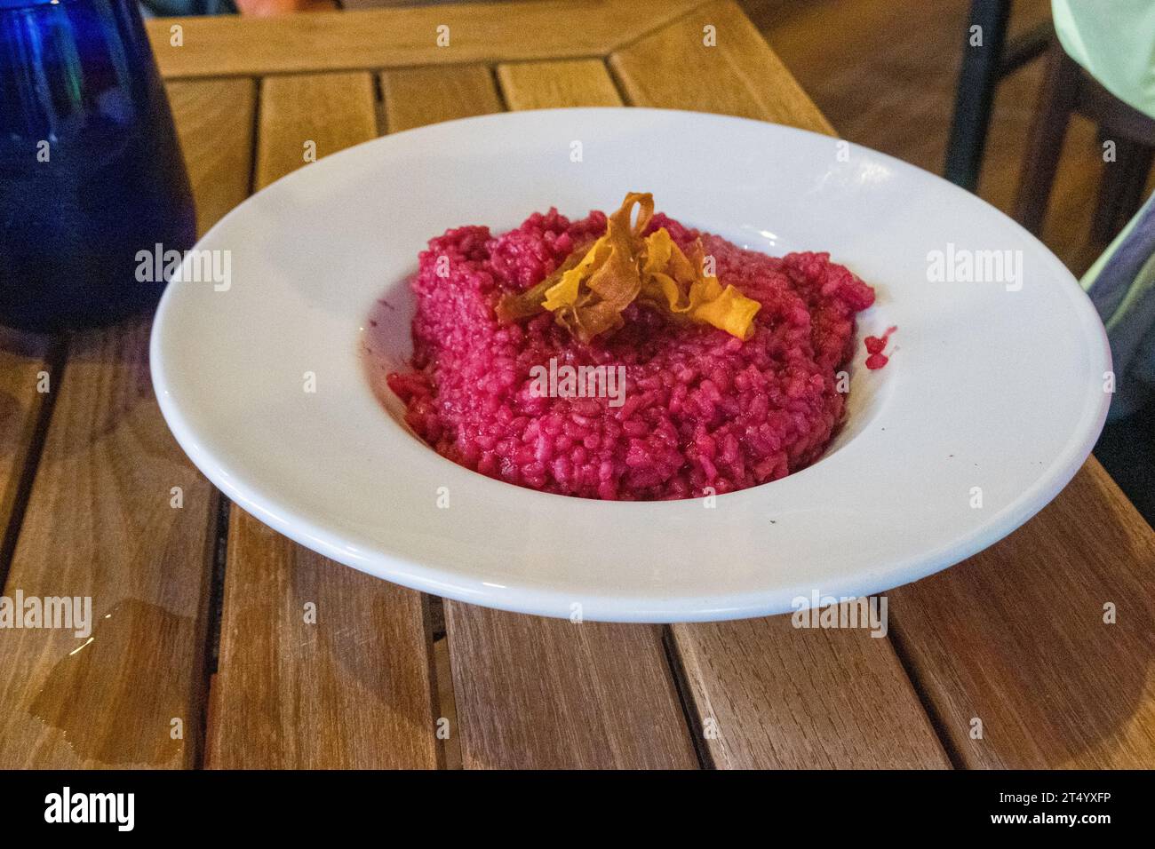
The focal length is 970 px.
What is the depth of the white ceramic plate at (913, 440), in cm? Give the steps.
Endpoints: (149, 374), (1114, 374)
Actual size ~ 30.6 cm
Size in the image = 1114 - 149 = 965 px
Distance from the camera = focal length * actual size / size in the image = 970 * 30.6 / 965 = 30.8 cm
